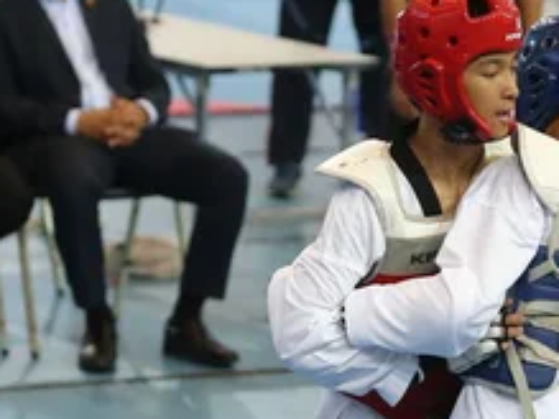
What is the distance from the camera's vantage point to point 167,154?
14461 millimetres

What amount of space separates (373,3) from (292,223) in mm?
938

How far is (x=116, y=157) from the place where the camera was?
14.5 m

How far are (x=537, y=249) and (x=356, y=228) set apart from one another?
31 cm

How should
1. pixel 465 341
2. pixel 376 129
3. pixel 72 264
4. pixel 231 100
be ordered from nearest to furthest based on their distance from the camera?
pixel 465 341 < pixel 72 264 < pixel 376 129 < pixel 231 100

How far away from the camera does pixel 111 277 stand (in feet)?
53.1

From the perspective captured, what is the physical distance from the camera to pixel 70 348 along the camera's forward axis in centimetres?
1471

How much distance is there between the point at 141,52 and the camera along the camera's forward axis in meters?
15.0

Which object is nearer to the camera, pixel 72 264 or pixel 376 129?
pixel 72 264

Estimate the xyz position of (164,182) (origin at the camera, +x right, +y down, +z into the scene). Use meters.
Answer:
(-0.35, -0.08, 14.46)

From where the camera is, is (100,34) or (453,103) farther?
(100,34)

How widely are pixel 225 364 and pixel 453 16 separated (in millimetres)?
7315

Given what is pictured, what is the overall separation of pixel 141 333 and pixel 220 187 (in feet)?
2.95

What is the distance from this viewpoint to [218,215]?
14.3 meters

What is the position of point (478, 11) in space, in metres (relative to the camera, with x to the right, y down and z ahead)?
(0.30, -0.30, 7.17)

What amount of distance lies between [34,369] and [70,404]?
66 centimetres

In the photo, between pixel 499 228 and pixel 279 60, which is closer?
pixel 499 228

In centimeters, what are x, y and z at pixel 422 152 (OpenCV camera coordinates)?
(22, -9, 735)

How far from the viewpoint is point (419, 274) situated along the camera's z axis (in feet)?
23.5

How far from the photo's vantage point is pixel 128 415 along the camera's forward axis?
13.4 m

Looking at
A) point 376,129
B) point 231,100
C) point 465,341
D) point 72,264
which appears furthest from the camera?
point 231,100

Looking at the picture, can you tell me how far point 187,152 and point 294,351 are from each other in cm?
743

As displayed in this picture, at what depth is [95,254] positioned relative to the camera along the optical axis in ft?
46.1
